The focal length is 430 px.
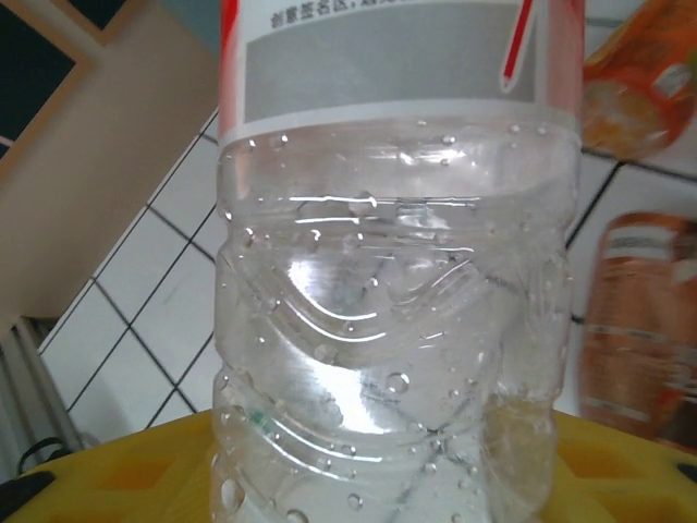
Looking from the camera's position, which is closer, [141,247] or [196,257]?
[196,257]

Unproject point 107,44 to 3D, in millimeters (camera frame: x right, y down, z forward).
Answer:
(-260, -239, 460)

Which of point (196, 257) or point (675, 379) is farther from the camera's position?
point (196, 257)

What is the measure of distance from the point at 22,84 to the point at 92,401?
32.1cm

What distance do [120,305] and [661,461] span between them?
0.460 m

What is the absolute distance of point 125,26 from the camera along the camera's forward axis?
46.5 cm

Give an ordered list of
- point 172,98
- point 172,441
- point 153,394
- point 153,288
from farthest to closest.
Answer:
point 172,98, point 153,288, point 153,394, point 172,441

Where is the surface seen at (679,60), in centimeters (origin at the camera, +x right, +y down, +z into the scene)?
(15.9, -9.9, 20.5)

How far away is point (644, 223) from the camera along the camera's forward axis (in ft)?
0.594

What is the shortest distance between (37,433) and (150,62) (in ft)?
1.352

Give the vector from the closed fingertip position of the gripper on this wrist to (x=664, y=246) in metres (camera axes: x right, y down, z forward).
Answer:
(0.127, -0.042, 0.080)

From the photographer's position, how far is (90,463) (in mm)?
66

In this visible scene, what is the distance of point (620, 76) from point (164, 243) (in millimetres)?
399

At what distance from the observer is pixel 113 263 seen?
46.6 cm

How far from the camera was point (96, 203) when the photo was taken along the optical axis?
0.518m

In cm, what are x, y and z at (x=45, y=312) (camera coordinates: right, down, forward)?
(-37.8, 5.7, 53.1)

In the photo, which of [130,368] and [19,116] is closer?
[130,368]

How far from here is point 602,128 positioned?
24.2 cm

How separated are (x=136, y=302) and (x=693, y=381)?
0.427 metres

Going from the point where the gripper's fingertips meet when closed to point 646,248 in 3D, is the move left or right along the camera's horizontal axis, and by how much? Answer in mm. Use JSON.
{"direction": "right", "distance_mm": 121}

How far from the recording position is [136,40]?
477mm

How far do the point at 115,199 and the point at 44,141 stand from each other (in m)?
0.099

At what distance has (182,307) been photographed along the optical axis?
38.6 centimetres

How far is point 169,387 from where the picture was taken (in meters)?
0.356

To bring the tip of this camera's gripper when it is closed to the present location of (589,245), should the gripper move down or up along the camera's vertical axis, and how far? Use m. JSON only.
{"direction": "up", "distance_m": 0.046}

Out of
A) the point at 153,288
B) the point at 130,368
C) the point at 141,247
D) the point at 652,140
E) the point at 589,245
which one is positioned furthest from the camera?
the point at 141,247

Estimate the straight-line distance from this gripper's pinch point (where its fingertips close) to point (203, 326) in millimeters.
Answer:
300
